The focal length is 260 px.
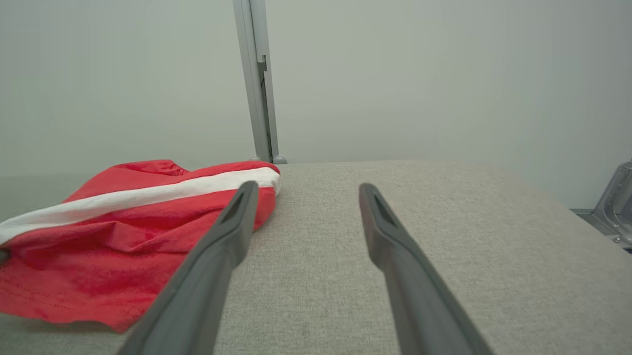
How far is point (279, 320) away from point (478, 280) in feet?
0.544

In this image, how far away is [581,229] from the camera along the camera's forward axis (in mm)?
272

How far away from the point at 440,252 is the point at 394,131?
0.495 m

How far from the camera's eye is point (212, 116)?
0.661m

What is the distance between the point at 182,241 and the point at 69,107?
2.439 ft

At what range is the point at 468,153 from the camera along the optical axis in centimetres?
71.6

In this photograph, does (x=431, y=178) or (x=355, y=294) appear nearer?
(x=355, y=294)

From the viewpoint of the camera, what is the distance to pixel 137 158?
71.5cm

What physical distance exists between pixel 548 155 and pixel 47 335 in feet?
3.407

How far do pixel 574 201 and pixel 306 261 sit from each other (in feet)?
3.353

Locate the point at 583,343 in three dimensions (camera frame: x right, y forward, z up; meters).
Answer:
(0.186, 0.167, -0.116)

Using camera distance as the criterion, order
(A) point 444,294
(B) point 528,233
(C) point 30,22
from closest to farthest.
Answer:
(A) point 444,294
(B) point 528,233
(C) point 30,22

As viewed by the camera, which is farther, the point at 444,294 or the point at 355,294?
the point at 355,294

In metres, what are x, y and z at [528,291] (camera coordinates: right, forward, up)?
(0.171, 0.203, -0.092)

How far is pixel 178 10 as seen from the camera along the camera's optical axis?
542 mm

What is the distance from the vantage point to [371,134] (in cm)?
68.8

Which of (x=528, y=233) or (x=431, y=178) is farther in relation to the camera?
(x=431, y=178)

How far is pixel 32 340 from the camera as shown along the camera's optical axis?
0.167m

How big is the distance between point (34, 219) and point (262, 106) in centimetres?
54.1

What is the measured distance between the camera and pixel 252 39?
58.1 cm

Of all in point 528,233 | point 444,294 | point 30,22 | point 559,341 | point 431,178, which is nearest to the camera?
point 444,294

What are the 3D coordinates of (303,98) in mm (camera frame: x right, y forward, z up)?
(-33, 641, 197)

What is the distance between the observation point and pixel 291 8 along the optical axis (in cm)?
54.4
